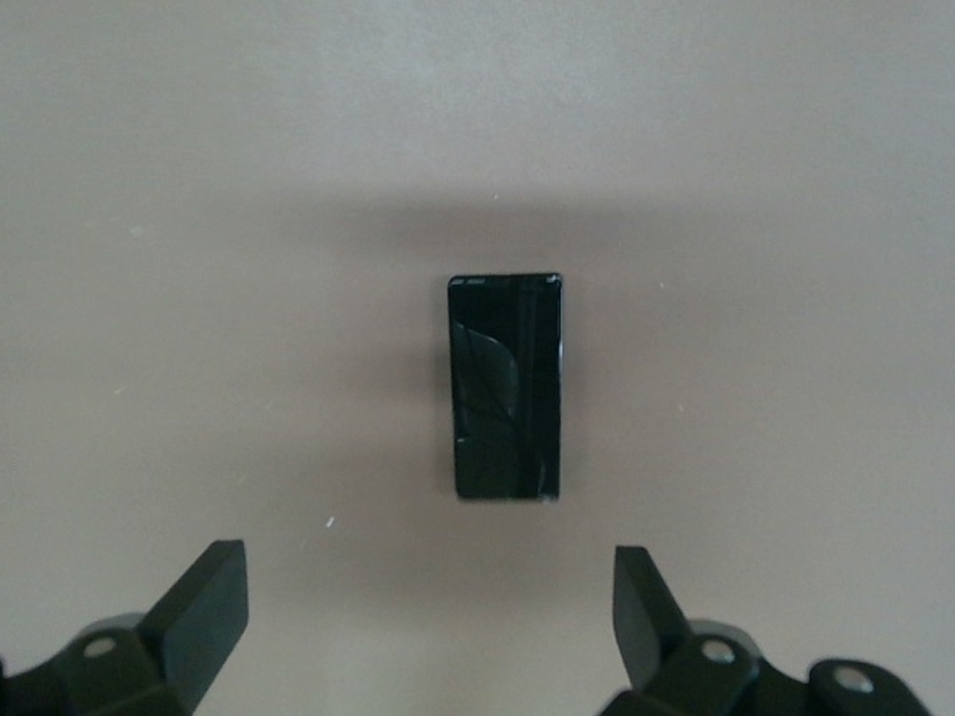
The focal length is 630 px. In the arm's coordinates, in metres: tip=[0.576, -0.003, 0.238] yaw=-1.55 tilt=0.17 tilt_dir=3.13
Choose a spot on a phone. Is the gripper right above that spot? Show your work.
Phone: at (503, 317)
Going straight down, the gripper lands at: (457, 324)
Error right in the picture ≈ 0.028 m
Error up in the picture ≈ 0.003 m
Picture right, in the arm's axes = (cos(yaw), sin(yaw)) = (cos(-1.55), sin(-1.55)) = (0.021, -1.000)
Picture up, in the arm's axes = (-sin(yaw), cos(yaw)) = (1.000, 0.021)
Move = error right × picture right + error up × picture up = 0.028 × (0.021, -1.000) + 0.003 × (1.000, 0.021) = (0.004, -0.028) m
New position = tip + move = (0.576, -0.003) + (0.004, -0.028) = (0.580, -0.031) m
Length of the move = √(0.004² + (-0.028)²) = 0.028 m
Lined up (within 0.02 m)? 0.028 ≥ 0.02, so no
